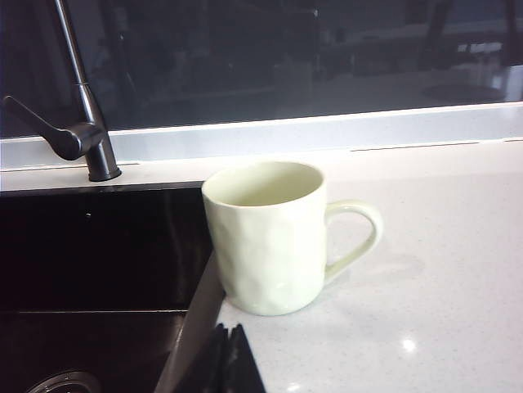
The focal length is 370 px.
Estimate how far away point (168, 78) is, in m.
0.594
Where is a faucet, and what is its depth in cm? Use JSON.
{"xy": [86, 138], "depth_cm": 52.1}
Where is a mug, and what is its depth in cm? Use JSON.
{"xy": [267, 209], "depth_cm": 22.8}
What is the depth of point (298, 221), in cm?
23.8
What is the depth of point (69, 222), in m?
0.524
